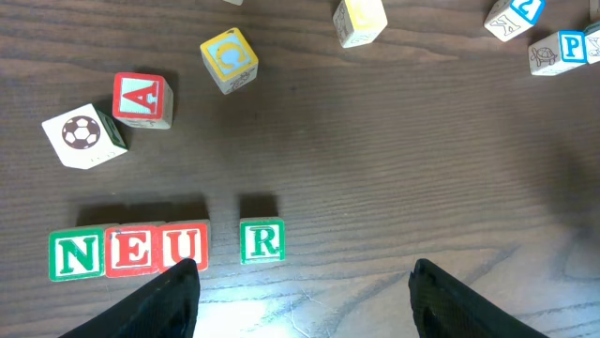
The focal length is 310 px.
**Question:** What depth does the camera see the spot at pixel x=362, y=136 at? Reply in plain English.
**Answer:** The spot at pixel x=362, y=136 lies at roughly 0.26 meters from the camera.

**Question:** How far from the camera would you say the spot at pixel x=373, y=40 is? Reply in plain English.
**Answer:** The distance between the lens and the spot at pixel x=373, y=40 is 0.27 meters.

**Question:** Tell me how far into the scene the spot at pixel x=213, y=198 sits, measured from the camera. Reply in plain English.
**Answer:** The spot at pixel x=213, y=198 sits 0.23 meters from the camera.

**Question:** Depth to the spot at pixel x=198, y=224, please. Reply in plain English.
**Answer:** From where the picture was taken, the spot at pixel x=198, y=224 is about 0.20 meters away.

